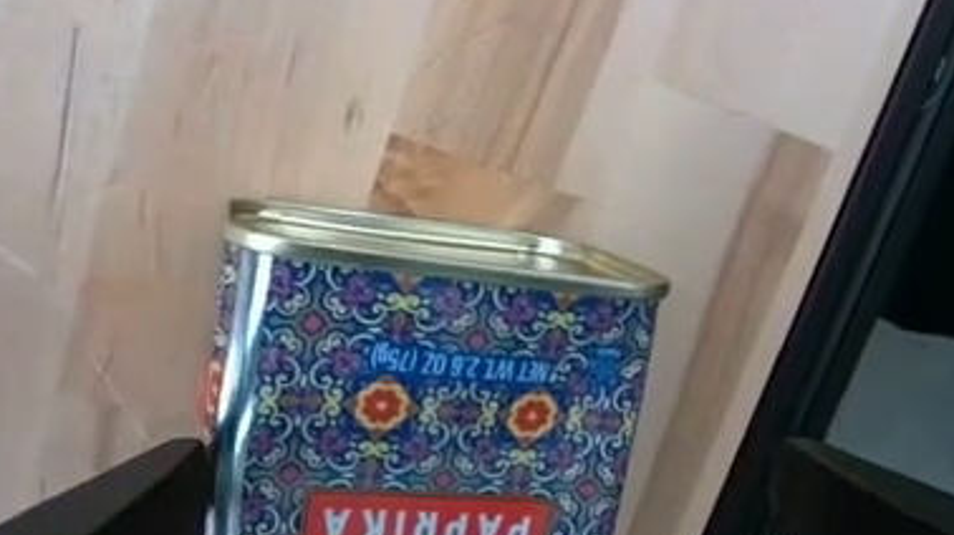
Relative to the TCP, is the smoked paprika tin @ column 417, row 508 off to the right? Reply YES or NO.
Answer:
NO.
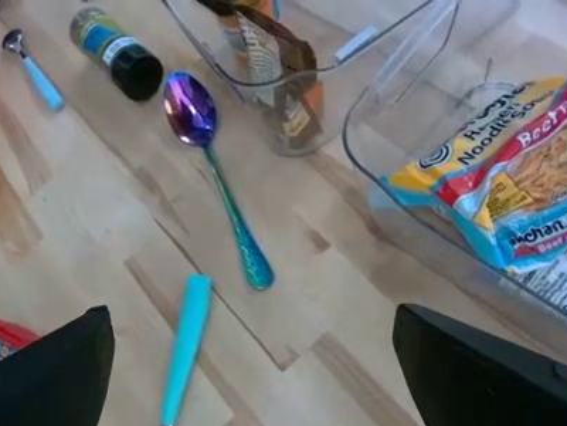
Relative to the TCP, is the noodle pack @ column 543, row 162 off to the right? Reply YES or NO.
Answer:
YES.
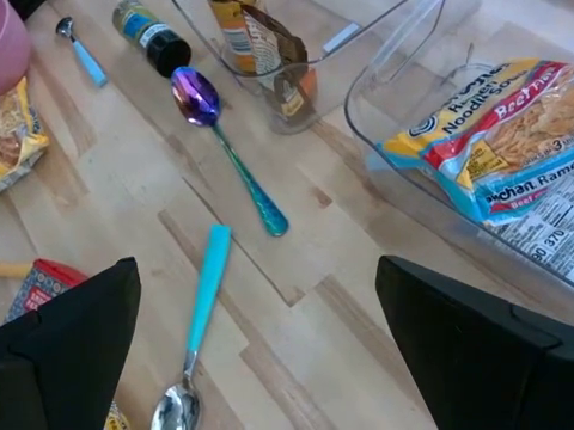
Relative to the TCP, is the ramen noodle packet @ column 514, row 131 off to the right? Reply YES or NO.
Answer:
YES.
